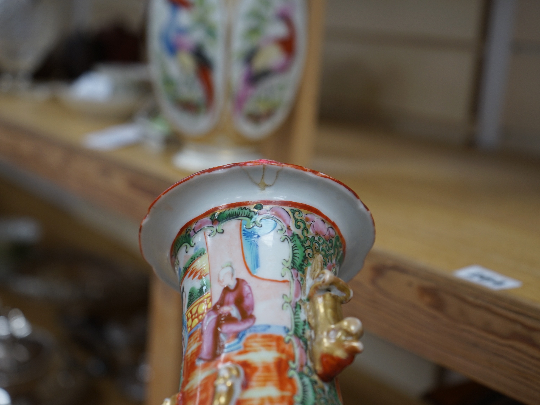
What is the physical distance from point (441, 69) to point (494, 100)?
0.40 ft

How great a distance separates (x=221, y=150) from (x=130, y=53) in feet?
3.08

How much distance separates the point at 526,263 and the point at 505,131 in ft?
2.06

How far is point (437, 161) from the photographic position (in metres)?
0.96

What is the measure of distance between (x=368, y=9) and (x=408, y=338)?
3.09 ft

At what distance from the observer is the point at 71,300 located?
1257 millimetres

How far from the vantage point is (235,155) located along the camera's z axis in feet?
2.51

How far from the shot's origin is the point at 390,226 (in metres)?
0.60

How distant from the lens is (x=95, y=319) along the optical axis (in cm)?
128

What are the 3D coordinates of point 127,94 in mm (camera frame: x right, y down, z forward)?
(-263, -199, 1085)

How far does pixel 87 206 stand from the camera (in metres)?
1.89

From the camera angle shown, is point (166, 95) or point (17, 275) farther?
point (17, 275)

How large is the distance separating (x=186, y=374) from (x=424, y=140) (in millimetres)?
941

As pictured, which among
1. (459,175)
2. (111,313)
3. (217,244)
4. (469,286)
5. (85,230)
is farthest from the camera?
(85,230)

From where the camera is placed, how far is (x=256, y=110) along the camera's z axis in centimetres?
71

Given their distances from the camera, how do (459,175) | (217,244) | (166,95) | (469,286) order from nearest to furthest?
(217,244) → (469,286) → (166,95) → (459,175)

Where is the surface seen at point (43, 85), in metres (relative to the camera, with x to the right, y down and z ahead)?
(-0.57, -0.30, 1.48)

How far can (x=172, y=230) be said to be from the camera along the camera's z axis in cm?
36

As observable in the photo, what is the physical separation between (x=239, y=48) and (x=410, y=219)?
0.89 ft

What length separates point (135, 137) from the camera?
92 cm

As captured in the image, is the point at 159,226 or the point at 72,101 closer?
the point at 159,226

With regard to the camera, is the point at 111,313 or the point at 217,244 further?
the point at 111,313

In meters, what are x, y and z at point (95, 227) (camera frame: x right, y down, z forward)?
(-0.54, 0.08, 1.83)
